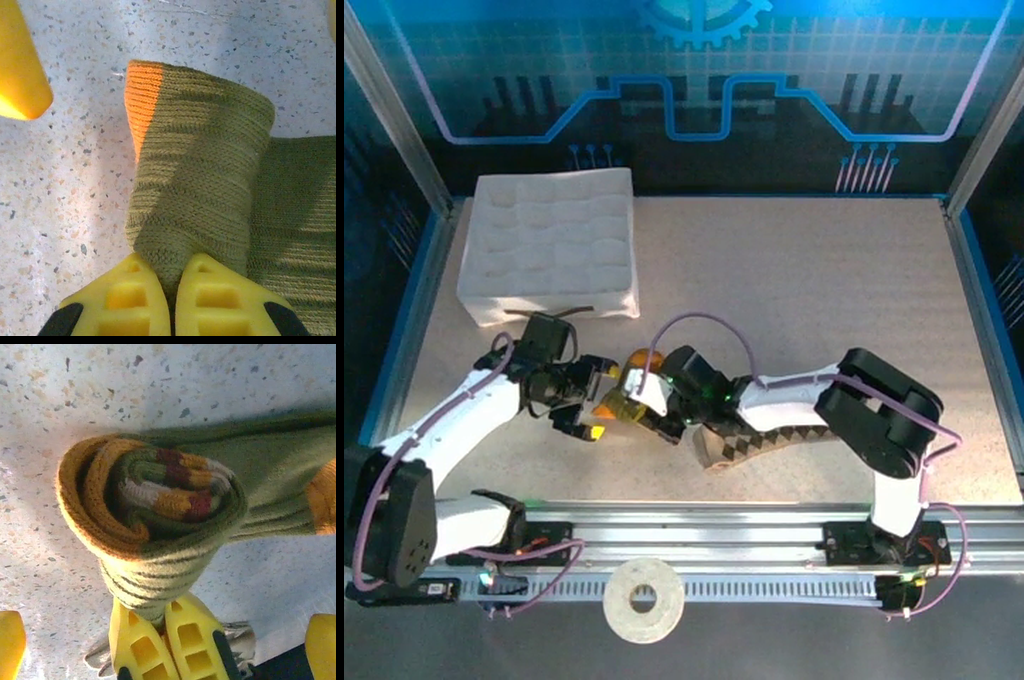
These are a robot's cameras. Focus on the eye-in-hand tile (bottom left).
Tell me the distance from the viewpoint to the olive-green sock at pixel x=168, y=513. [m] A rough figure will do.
I'd estimate 0.10 metres.
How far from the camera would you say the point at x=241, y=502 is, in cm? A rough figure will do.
11 centimetres.
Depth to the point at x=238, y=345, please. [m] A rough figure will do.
The camera is 0.10 metres from the point at x=238, y=345.
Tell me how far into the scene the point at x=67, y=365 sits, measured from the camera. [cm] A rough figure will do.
I'd say 9 centimetres.
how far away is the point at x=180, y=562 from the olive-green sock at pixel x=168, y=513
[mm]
It comes to 16 millimetres.
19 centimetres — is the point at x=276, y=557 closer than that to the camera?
No
